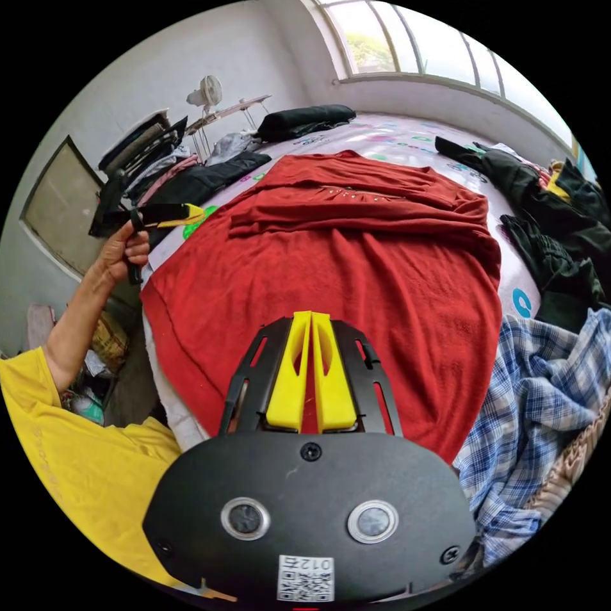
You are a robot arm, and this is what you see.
Report the depth value at the spot at (192, 321). Tell me briefly.

Roughly 24.9cm.

How far away does the spot at (189, 328) sit from the point where this was shot? Tell me briefly.

24.2cm.

From this vantage point, how far off is the spot at (284, 387)? Tell me briefly.

Roughly 7.0cm.

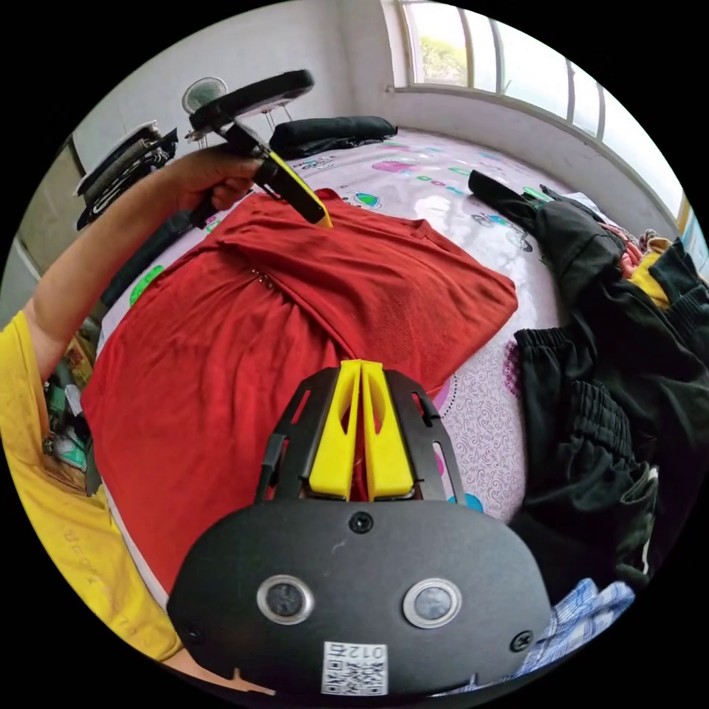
Report the depth value at the spot at (476, 402). Tell me briefly.

Roughly 19.0cm.

How far away does the spot at (400, 459) sit from the point where this was shot? Tell me briefly.

6.7cm.

From this vantage point, how far off is the spot at (537, 405)? Tell me briefly.

Roughly 17.1cm.

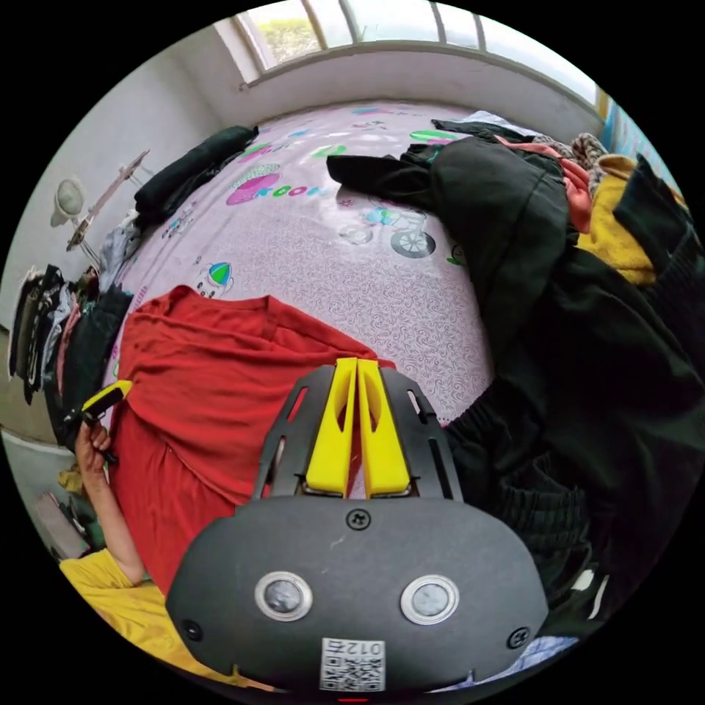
Report the depth value at the spot at (299, 453). Tell me briefly.

Roughly 6.6cm.

How far away does the spot at (379, 474) sit from the point where this was shot? Tell me briefly.

6.0cm.

From this vantage point, how far off is the spot at (471, 429)? Tell me briefly.

Roughly 17.3cm.

